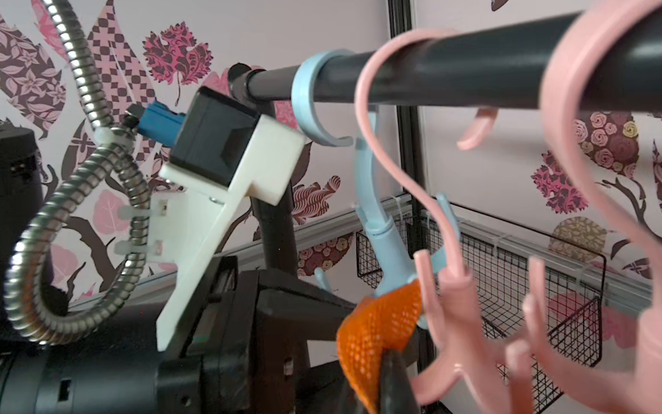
Find the distance between the surface at [503, 177] and the camera. Around 57 cm.
How far away does the surface at [497, 189] sit from the point where this was shot? It's roughly 58 cm from the lens.
I'd like the distance from the camera to the surface at [407, 334]. It's about 11 cm away.
How far does the surface at [397, 404] lie from the point of view of this shot? The camera is 8 cm from the surface at [397, 404].
camera to the surface at [213, 323] distance pls 16 cm or so.
Is the surface at [189, 322] set back farther from the camera than the surface at [228, 38]? No
